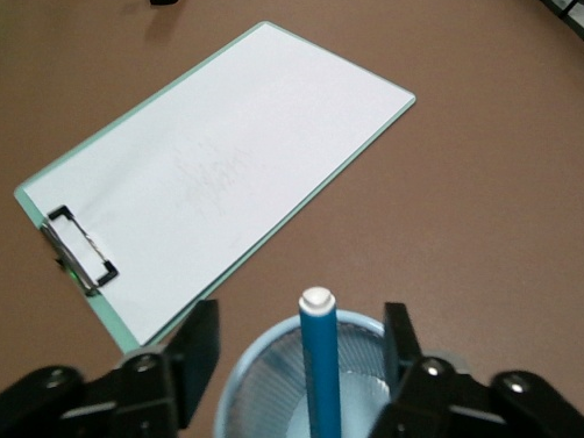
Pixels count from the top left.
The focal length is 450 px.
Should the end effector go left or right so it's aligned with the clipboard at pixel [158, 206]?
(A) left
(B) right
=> (A) left
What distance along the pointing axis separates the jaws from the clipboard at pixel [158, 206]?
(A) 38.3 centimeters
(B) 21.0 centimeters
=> (B) 21.0 centimeters
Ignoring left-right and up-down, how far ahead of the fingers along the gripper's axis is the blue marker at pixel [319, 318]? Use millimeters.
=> 15 millimeters
